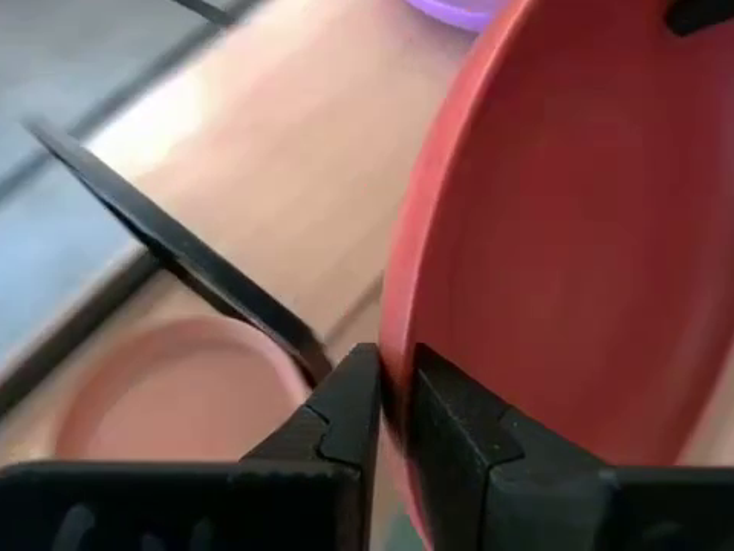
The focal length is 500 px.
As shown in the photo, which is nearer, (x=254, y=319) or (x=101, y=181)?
(x=254, y=319)

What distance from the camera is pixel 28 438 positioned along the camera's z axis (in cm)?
35.3

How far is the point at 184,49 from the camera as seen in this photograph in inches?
75.30

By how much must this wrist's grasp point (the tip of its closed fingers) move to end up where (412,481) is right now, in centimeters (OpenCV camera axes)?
(0.2, 1.9, -1.6)

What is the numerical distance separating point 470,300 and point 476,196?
2.6 cm

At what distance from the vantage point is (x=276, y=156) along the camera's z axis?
0.277 meters

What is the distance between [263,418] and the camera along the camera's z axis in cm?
35.3

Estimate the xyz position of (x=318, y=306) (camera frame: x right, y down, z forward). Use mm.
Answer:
(-23, 15, 232)

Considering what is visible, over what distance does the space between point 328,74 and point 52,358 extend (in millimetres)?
297

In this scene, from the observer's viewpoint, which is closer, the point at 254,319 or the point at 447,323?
the point at 447,323

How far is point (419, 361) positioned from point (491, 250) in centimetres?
4.6

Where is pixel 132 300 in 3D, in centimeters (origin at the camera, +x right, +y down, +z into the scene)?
(-19.5, 2.1, 40.4)

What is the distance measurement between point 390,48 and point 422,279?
0.872 feet

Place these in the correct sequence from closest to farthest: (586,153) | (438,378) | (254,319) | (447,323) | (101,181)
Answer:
(438,378)
(447,323)
(586,153)
(254,319)
(101,181)

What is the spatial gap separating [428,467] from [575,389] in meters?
0.102

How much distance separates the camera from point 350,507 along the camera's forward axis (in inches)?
1.56

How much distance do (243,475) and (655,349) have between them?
193 mm

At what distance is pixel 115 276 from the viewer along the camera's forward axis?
1.313 feet

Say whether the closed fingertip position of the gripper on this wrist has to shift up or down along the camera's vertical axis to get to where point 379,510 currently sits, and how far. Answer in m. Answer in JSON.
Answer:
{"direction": "down", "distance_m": 0.133}

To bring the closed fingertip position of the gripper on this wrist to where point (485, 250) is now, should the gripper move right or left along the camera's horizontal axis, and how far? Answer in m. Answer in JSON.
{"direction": "right", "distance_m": 0.023}

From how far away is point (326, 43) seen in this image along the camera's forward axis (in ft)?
1.049

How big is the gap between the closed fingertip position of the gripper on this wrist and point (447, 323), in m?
0.018

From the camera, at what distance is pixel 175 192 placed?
0.269 m

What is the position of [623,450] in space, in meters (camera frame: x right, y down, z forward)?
(0.091, 0.062, 0.177)

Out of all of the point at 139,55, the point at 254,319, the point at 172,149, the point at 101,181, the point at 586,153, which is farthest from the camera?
the point at 139,55

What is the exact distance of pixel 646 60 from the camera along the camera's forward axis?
145 mm
